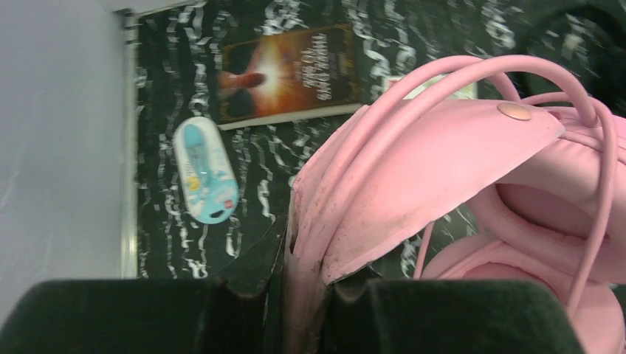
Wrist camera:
please estimate depth for pixel (341, 88)
1: 3855 mm
2: 447 mm
3: 1880 mm
4: 917 mm
-> 2
what depth is the blue-and-white case at (206, 172) at
1: 1009 mm
2: 470 mm
3: 219 mm
4: 2167 mm
-> 2
Next: pixel (419, 264) or the book at (291, 74), which is closer to the camera?
1: the book at (291, 74)
2: pixel (419, 264)
-> 2
What's the z-distance of pixel (193, 205) from the camera?
1: 466 mm
2: 871 mm
-> 1
From this vantage point, how far off is pixel (336, 78)?
1: 943 mm
2: 454 mm
-> 2
What is the Euclidean distance between the book at (291, 74) and the blue-and-white case at (206, 172)?
1: 100 mm
2: 368 mm
3: 192 mm
4: 52 mm
-> 3
